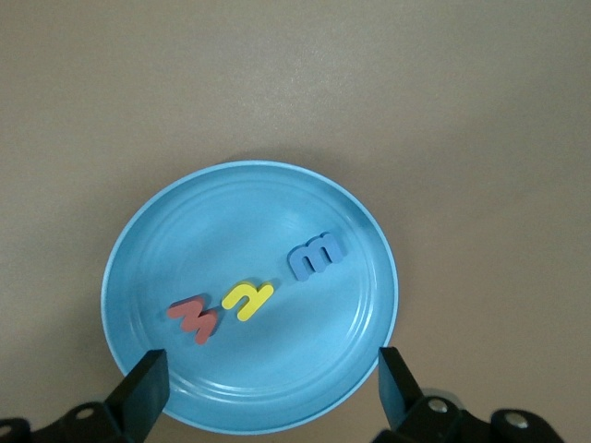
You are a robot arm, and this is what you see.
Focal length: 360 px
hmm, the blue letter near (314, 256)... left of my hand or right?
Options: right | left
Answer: right
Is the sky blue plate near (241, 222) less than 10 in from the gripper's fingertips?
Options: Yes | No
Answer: Yes
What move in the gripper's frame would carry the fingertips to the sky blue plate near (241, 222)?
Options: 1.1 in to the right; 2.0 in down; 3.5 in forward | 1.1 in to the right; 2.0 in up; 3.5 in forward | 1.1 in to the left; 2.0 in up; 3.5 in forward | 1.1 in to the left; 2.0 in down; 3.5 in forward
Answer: 1.1 in to the left; 2.0 in up; 3.5 in forward
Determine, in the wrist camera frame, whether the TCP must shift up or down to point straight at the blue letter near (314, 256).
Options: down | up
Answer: up
